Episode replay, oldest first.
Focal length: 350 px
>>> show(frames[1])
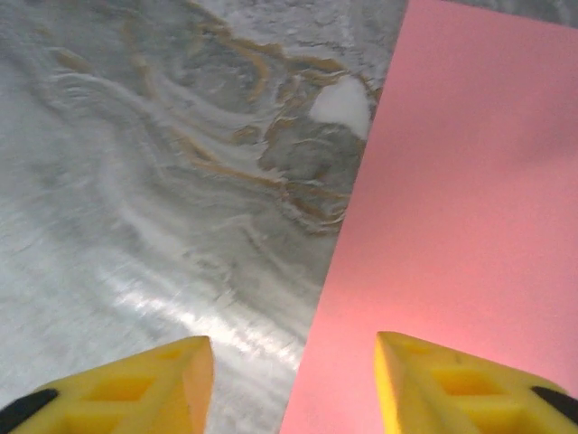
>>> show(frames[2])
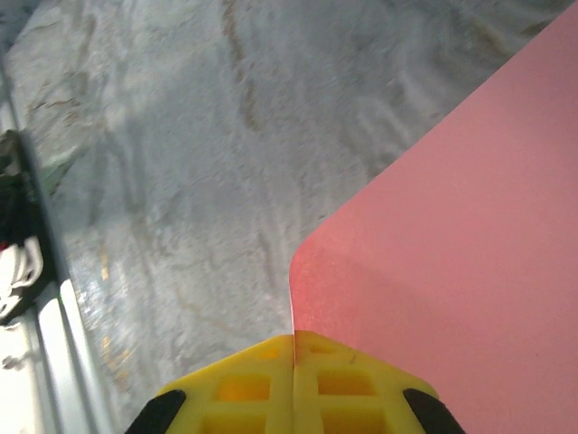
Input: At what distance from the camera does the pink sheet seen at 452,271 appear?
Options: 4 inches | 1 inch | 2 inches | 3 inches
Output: 4 inches
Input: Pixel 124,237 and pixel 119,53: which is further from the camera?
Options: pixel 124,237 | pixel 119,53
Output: pixel 119,53
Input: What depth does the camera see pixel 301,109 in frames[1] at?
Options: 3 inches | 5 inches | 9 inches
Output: 5 inches
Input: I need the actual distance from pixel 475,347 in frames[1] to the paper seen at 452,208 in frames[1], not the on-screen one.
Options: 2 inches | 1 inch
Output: 2 inches
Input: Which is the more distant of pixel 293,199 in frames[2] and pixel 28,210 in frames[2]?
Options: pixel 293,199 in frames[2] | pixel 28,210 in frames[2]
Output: pixel 28,210 in frames[2]
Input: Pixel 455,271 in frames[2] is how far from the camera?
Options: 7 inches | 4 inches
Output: 4 inches
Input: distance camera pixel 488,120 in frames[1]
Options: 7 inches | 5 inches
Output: 5 inches
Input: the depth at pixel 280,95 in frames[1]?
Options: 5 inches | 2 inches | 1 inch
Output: 5 inches
